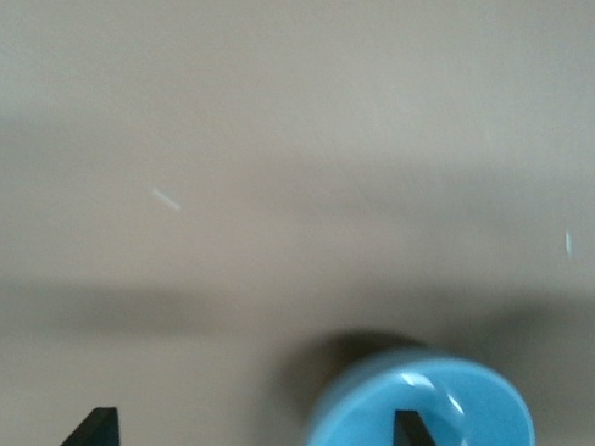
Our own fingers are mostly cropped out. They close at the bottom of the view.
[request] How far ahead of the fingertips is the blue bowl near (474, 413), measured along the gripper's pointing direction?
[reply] 10.1 centimetres
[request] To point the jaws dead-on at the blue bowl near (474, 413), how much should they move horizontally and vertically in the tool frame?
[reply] right 11.8 centimetres, then down 3.4 centimetres
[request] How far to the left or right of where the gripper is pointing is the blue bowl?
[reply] right 11.8 centimetres
